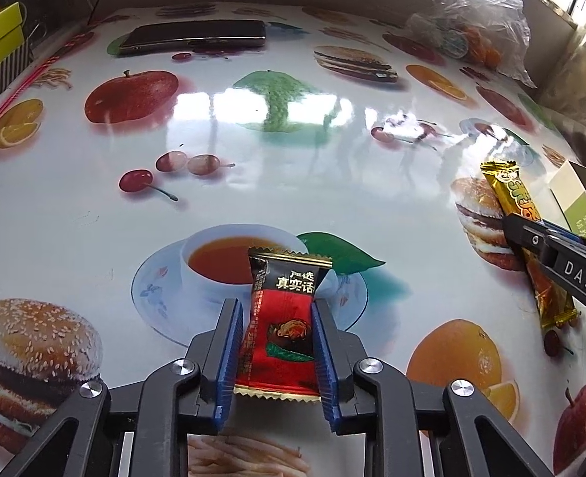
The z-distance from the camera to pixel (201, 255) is 144 millimeters.
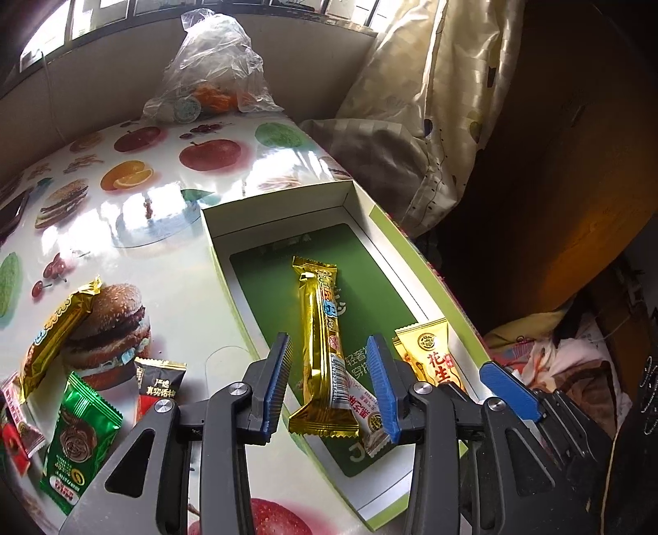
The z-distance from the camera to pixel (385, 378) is 86 millimeters.
